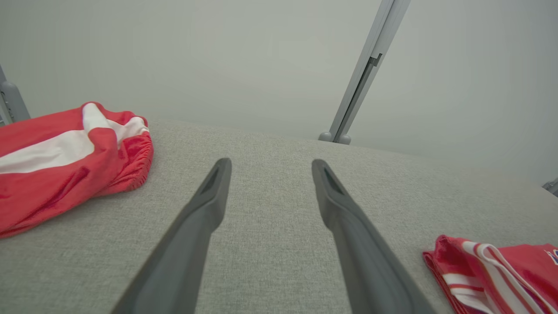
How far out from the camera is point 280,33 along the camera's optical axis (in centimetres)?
53.9

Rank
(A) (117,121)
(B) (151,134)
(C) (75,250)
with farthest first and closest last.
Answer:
(B) (151,134) → (A) (117,121) → (C) (75,250)

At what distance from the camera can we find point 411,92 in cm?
64.1

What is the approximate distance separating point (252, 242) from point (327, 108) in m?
0.55

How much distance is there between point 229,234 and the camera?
7.86 inches

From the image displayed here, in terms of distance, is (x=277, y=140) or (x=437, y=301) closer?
(x=437, y=301)

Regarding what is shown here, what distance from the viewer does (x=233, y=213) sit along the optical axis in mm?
219

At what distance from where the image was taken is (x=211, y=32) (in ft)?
1.74

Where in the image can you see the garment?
(501, 270)

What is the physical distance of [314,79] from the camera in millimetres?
609

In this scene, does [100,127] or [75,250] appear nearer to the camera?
[75,250]

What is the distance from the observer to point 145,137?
9.78 inches

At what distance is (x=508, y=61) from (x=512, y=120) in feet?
0.76

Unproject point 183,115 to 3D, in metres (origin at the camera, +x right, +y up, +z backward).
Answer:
(-0.289, 0.110, -0.656)

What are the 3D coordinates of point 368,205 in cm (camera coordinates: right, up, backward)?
(11.4, -6.8, -26.8)

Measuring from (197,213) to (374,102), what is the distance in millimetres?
694

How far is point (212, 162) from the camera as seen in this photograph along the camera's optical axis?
0.925 feet

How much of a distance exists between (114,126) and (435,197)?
0.44 meters
